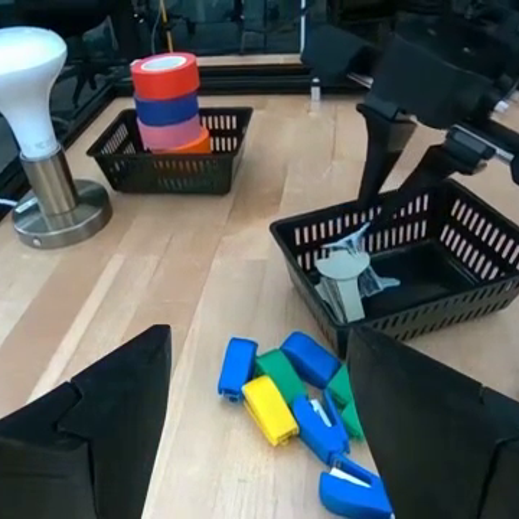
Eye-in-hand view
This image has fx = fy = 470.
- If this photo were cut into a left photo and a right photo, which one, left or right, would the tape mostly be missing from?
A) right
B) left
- A
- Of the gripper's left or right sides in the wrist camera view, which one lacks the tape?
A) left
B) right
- B
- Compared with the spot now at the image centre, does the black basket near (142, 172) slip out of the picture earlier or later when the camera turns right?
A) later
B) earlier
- B
